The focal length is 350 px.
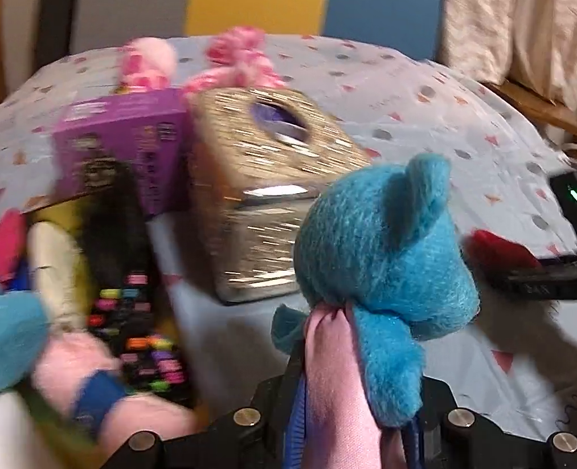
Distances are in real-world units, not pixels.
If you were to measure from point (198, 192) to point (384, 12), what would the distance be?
90.5 centimetres

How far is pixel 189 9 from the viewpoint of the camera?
78.8 cm

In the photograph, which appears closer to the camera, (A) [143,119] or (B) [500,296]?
(A) [143,119]

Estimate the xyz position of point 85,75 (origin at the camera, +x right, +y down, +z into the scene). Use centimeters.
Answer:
(-42.8, -32.3, 57.5)

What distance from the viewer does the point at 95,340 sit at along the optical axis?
182 millimetres

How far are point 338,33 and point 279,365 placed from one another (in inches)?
36.36

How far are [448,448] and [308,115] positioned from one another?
25.2 cm

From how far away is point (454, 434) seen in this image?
6.4 cm

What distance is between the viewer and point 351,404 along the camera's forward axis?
0.263 ft

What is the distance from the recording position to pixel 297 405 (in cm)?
8.3

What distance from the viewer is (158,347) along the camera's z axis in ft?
0.612

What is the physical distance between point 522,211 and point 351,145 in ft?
1.062

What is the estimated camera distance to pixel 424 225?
0.087 metres

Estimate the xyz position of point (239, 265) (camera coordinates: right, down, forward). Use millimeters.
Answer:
(-32, 19, 223)

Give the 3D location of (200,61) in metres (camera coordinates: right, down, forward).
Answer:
(-0.182, -0.334, 0.613)

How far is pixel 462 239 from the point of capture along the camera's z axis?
1.137 feet

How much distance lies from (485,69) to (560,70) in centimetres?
40.2

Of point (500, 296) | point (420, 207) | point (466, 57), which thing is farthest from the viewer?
point (466, 57)

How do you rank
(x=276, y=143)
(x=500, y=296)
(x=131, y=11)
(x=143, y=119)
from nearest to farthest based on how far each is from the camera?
1. (x=276, y=143)
2. (x=143, y=119)
3. (x=500, y=296)
4. (x=131, y=11)

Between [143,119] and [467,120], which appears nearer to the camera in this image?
[143,119]

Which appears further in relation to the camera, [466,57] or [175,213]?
[466,57]

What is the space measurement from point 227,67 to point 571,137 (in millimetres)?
1303

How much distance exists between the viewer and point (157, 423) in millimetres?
145
